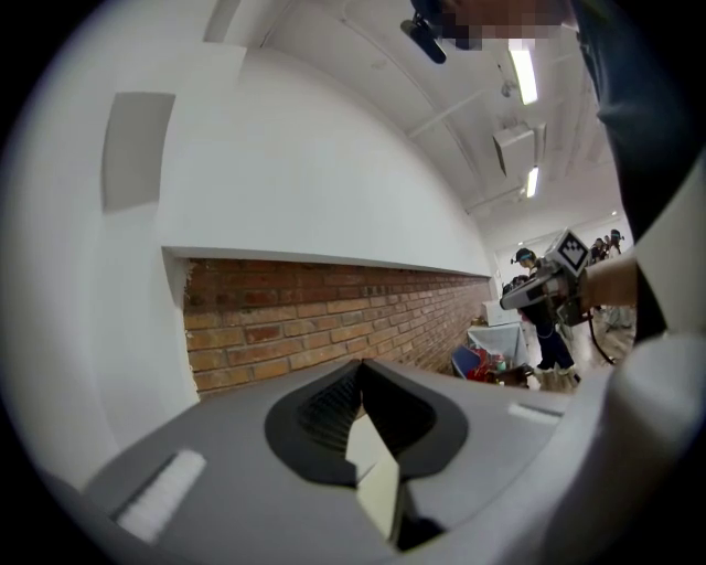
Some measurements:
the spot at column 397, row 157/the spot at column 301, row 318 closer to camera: The spot at column 301, row 318
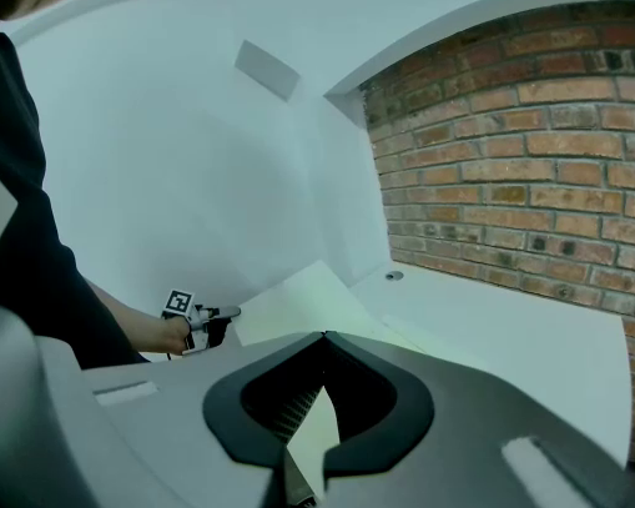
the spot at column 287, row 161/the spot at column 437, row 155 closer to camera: The spot at column 437, row 155
